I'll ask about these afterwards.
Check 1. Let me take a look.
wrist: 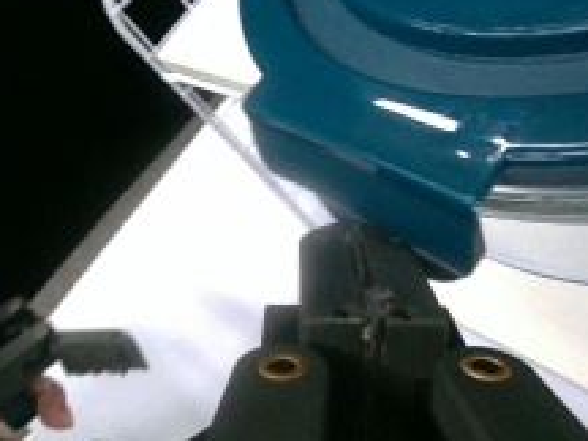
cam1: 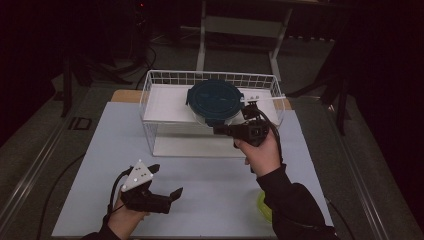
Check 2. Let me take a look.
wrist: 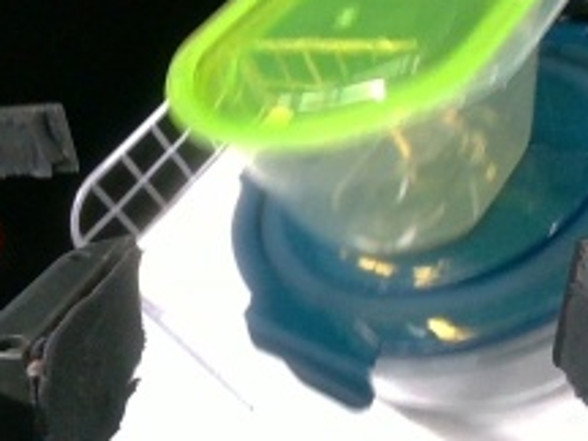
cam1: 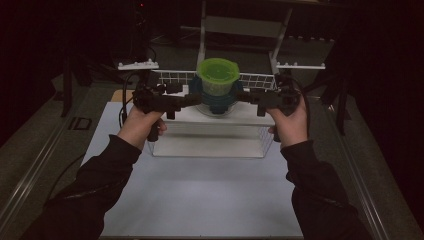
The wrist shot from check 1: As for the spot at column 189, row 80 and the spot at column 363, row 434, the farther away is the spot at column 189, row 80.
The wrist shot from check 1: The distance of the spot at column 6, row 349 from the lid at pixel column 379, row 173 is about 234 mm.
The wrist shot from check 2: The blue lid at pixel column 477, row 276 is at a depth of 162 mm.
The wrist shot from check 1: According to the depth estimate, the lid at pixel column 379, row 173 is 84 mm from the camera.
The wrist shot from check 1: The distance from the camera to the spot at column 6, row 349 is 260 mm.
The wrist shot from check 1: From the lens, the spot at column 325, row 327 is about 79 mm away.
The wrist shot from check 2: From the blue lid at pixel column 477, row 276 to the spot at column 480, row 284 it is 3 mm.
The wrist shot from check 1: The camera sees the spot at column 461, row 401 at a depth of 65 mm.
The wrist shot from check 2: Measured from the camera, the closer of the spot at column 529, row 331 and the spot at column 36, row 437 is the spot at column 36, row 437.
